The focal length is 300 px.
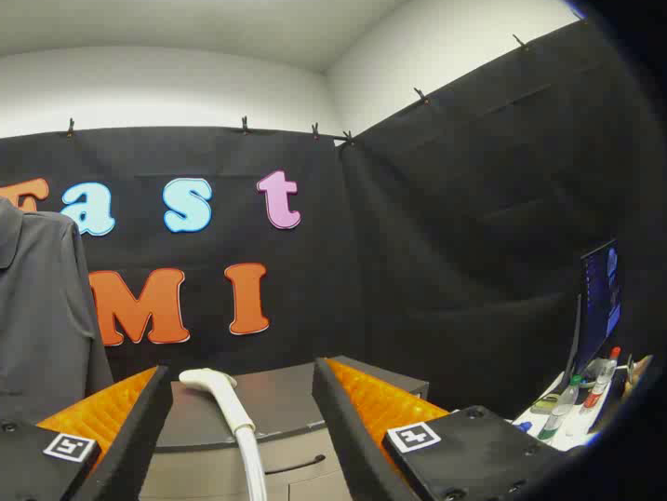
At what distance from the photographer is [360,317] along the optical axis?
141.4 centimetres

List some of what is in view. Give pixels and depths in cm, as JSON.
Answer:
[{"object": "grey cabinet", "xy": [277, 456], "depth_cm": 35.0}]

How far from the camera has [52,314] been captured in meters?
0.299

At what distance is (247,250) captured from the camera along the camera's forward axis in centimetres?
118.9

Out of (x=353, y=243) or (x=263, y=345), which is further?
(x=353, y=243)

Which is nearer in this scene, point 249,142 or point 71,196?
point 71,196

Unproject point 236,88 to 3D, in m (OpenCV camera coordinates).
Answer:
(-0.673, -1.502, 2.034)

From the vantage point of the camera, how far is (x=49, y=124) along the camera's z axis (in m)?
1.159

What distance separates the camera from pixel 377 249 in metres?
1.431

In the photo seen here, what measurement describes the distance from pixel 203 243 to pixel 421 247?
89.2 centimetres

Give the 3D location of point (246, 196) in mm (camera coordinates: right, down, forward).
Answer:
(-359, -267, 1238)

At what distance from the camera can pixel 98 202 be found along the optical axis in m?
0.876

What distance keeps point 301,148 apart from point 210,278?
0.878 m

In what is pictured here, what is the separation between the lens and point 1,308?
0.805 feet

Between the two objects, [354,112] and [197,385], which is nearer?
[197,385]

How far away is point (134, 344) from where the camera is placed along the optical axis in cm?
87.1

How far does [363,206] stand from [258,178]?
0.535 meters

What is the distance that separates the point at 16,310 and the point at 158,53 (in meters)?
2.611
